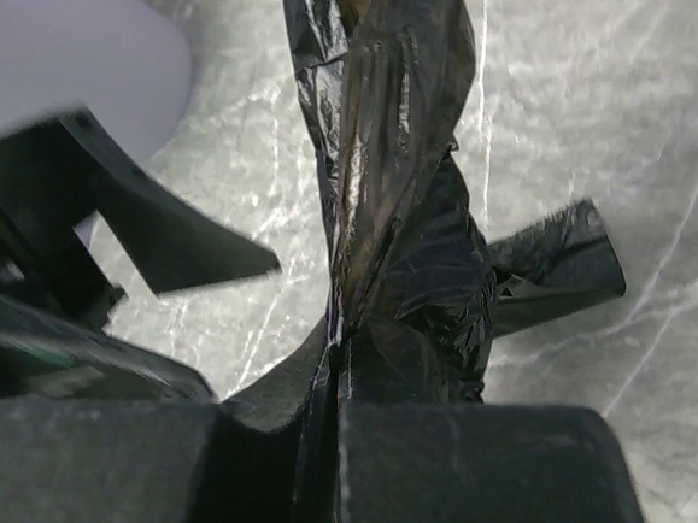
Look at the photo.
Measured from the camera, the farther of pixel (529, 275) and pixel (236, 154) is pixel (236, 154).
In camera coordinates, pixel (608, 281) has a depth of thirty-two centimetres.
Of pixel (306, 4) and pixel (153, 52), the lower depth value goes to pixel (306, 4).
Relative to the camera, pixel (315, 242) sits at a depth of forty-seven centimetres.
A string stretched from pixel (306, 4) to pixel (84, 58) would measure forty-seven centimetres.
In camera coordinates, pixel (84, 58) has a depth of forty-nine centimetres.
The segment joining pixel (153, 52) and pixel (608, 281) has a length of fifty-four centimetres.
